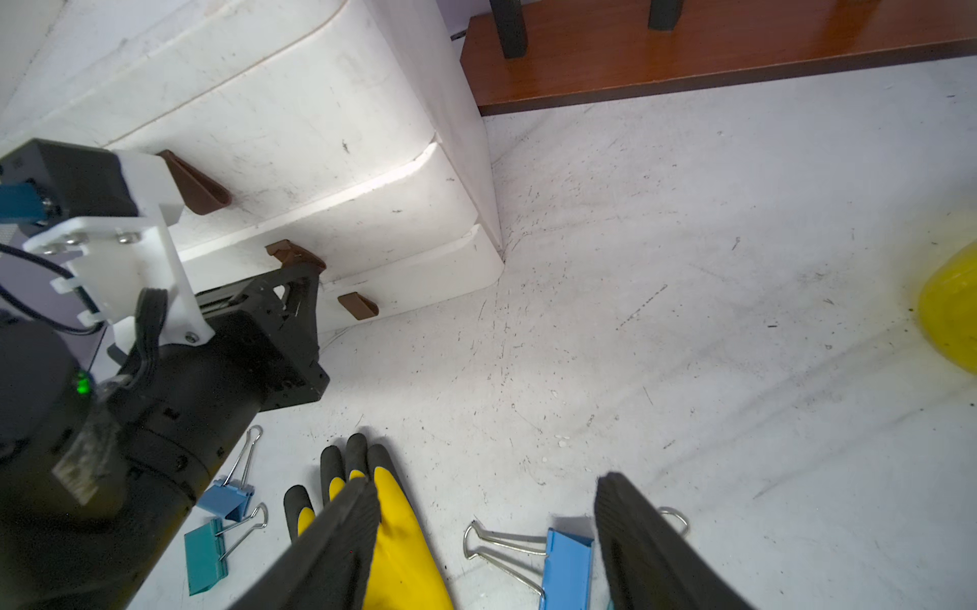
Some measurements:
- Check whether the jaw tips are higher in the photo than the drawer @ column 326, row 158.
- No.
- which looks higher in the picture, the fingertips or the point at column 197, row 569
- The fingertips.
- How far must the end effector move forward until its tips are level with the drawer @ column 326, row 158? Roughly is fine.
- 6 inches.
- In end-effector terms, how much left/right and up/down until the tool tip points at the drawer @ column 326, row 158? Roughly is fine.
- Left: 4 inches and up: 3 inches.
